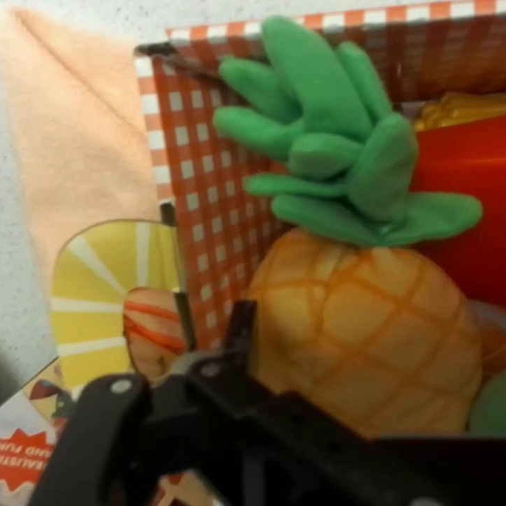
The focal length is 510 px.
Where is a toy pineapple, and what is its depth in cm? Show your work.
Location: (370, 343)
Endpoints: (282, 237), (480, 207)
Size in the image = √((480 − 282)² + (237 − 207)²) = 200 px
Real size ≈ 6.3 cm
Depth = focal length × real size ÷ size in the image = 510 × 6.3 ÷ 200 = 16.1 cm
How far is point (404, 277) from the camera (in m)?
0.153
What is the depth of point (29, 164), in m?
0.258
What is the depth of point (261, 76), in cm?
13.9
